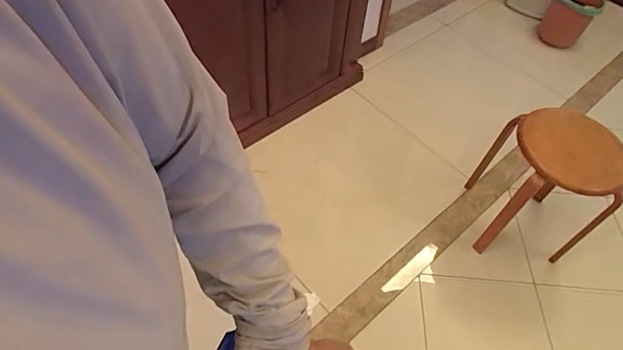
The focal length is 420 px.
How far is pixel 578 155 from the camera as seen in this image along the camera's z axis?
46.12 inches

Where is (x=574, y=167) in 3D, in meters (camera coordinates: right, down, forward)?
(0.734, -0.022, 1.158)

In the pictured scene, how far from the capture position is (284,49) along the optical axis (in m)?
1.77

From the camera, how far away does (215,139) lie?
301mm

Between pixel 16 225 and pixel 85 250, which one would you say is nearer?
pixel 16 225

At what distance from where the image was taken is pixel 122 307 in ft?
0.60

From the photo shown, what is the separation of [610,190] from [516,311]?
0.48m

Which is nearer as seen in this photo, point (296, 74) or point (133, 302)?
point (133, 302)

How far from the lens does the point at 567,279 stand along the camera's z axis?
4.612 feet

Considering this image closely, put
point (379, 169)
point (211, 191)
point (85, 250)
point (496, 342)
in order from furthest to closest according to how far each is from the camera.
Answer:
point (379, 169), point (496, 342), point (211, 191), point (85, 250)

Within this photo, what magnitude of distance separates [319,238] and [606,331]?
3.058 ft

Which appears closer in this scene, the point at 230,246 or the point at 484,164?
the point at 230,246

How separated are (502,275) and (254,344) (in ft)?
4.24

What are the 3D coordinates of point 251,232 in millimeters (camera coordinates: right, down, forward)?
(-47, 45, 327)

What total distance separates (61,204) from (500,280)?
1486mm

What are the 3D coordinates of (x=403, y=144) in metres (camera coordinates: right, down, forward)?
(0.400, -0.134, 1.815)

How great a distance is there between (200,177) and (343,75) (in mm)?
1570

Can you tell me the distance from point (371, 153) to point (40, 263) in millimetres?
1687

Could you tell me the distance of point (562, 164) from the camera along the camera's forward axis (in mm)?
1170

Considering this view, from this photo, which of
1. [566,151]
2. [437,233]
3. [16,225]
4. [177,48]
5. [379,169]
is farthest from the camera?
[379,169]

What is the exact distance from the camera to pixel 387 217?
1.64 metres

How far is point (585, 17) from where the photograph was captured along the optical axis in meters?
2.12

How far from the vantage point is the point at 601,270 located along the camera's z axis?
4.622ft
